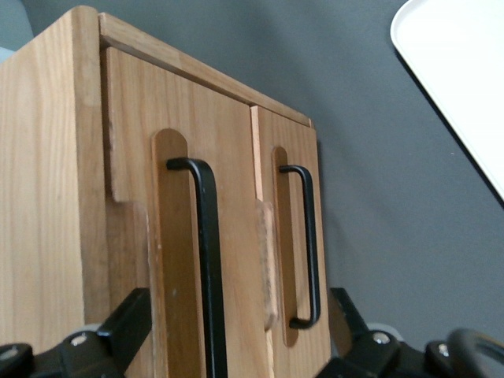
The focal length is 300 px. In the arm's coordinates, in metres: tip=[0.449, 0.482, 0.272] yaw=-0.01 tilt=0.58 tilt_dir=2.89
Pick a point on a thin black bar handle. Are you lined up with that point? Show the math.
Thin black bar handle: pixel (205, 260)
Going straight down, the gripper lands at: (368, 228)
Error right in the picture ≈ -0.032 m
Error up in the picture ≈ 0.011 m (measured in the arm's xy plane; from this camera angle, the point appears below the landing spot)
Picture right, in the arm's axes = (cos(yaw), sin(yaw)) = (cos(-0.01), sin(-0.01)) = (1.000, -0.010)
Picture up, in the arm's axes = (-sin(yaw), cos(yaw)) = (0.010, 1.000)
Move = error right × picture right + error up × picture up = -0.032 × (1.000, -0.010) + 0.011 × (0.010, 1.000) = (-0.032, 0.011) m
Target = tip + move = (0.449, 0.482) + (-0.032, 0.011) = (0.417, 0.493) m
Length of the move = √((-0.032)² + 0.011²) = 0.034 m
Lined up (within 0.02 m)? 0.034 ≥ 0.02, so no
